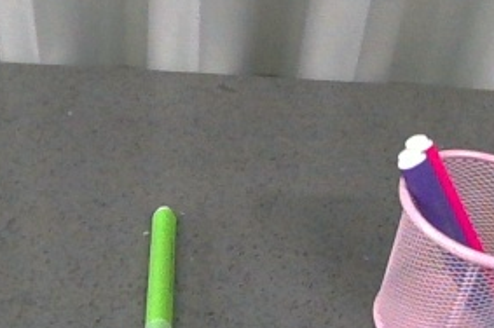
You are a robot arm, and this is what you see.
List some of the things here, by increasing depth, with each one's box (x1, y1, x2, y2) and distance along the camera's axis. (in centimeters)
1. purple marker: [398, 147, 466, 246], 36.8 cm
2. pink marker: [405, 134, 484, 251], 36.9 cm

